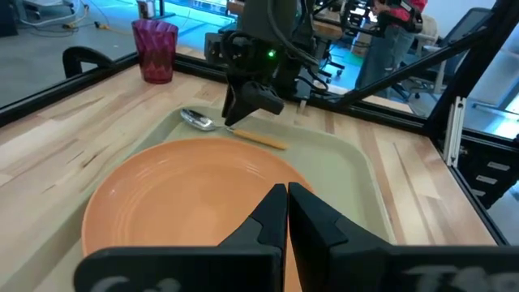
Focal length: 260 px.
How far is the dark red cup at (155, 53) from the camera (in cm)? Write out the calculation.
Physical size ≈ 12.4 cm
Edge pixels: (155, 20), (155, 83)
Apparent size = 83 - 20 = 63 px
Depth = focal length * physical size / apparent size = 260 * 12.4 / 63 = 51.2 cm
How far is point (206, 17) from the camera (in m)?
3.812
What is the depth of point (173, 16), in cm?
386.5
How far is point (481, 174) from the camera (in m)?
0.620
